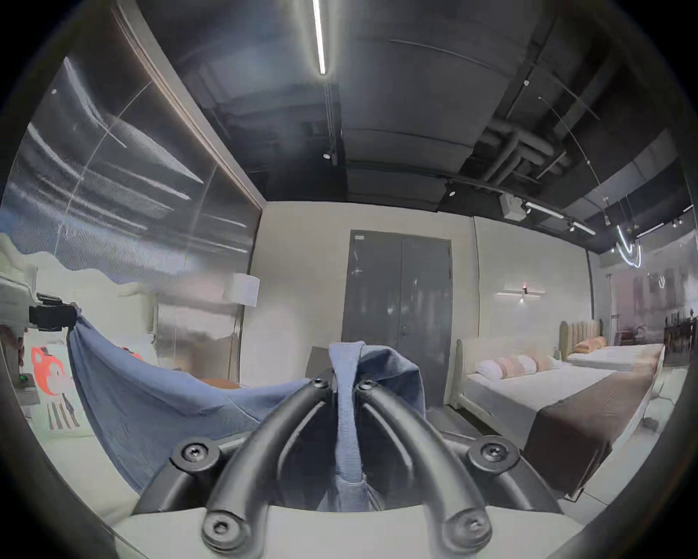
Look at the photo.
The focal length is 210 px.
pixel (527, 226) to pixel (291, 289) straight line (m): 4.15
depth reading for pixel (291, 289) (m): 2.63
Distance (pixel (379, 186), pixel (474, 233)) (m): 1.64
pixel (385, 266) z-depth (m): 2.68
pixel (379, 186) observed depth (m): 2.48
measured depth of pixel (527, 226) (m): 2.76
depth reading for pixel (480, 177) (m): 2.67
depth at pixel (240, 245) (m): 2.43
